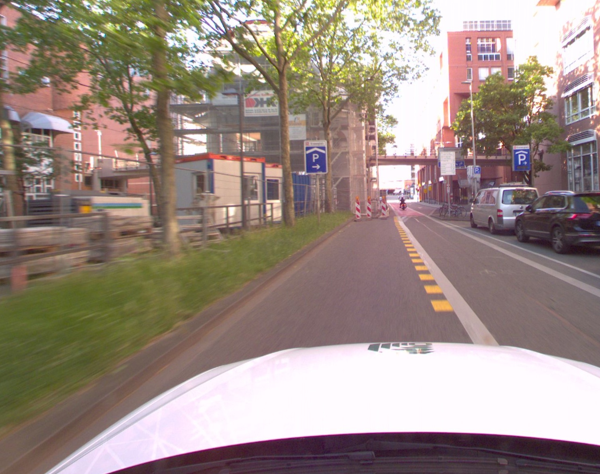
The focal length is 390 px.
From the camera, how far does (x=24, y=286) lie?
674 cm

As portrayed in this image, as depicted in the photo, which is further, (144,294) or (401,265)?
(401,265)

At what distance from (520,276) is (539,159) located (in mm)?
22883

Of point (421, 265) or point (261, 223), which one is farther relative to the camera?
point (261, 223)

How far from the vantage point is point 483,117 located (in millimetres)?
22535

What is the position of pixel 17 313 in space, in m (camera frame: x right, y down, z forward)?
(-2.59, 0.68, 4.63)

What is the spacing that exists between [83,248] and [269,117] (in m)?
28.4

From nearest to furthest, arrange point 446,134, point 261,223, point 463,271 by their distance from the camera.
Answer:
1. point 463,271
2. point 261,223
3. point 446,134

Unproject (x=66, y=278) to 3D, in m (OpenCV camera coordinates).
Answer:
(-2.93, 0.49, 6.13)

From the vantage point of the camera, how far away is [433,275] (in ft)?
23.8

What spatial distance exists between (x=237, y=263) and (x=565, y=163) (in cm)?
2629

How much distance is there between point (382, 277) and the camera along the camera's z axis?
747cm

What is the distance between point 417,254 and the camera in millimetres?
10044

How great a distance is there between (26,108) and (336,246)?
1425 inches

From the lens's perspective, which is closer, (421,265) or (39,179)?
(421,265)

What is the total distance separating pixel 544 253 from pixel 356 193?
2253 cm

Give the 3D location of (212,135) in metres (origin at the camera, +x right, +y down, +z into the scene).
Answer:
(-6.92, -8.45, 34.84)

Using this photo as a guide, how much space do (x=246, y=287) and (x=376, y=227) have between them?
1364cm

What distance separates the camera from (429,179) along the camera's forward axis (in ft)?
244

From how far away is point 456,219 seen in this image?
75.6 feet

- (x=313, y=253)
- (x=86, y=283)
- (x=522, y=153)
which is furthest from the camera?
(x=522, y=153)

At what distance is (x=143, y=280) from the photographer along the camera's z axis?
556 cm

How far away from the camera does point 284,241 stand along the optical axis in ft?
34.6
